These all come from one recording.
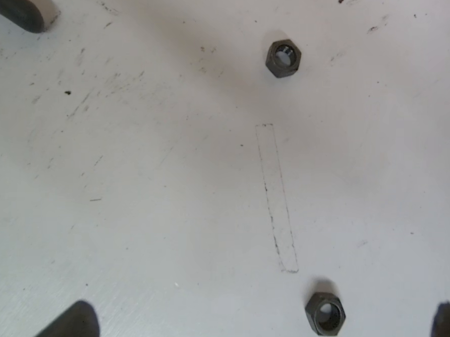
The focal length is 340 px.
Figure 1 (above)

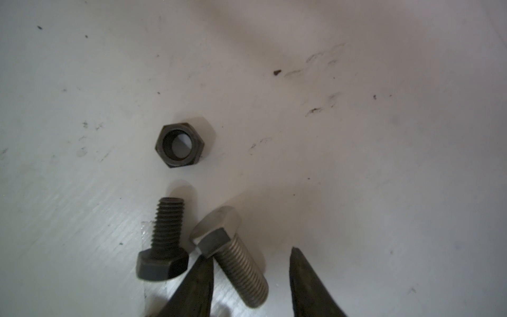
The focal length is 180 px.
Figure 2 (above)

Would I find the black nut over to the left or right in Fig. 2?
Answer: left
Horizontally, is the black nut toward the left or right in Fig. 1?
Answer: right
